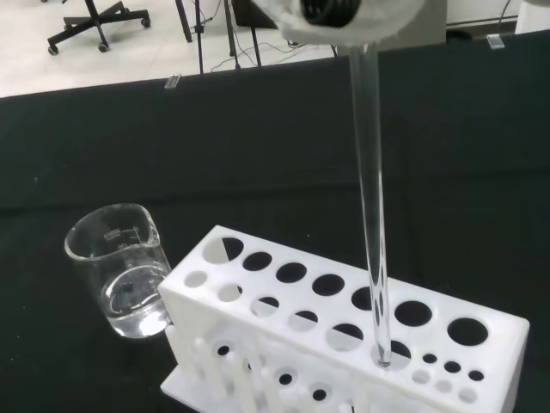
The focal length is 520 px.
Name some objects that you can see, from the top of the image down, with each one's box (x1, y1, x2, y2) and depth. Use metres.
black office chair: [48, 0, 150, 56], 3.507 m
clear glass beaker: [64, 204, 171, 338], 0.426 m
white test tube rack: [159, 226, 529, 413], 0.327 m

